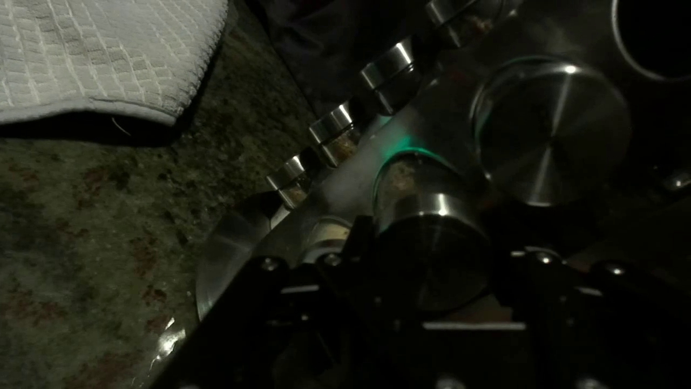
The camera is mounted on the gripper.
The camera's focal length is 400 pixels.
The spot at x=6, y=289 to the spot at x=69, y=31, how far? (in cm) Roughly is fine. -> 21 cm
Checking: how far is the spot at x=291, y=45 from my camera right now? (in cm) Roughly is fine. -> 56 cm
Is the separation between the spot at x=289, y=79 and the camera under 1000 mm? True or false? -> true
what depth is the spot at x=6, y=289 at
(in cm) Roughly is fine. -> 21 cm
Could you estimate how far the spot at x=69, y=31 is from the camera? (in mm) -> 316 mm
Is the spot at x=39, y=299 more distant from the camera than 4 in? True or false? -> true
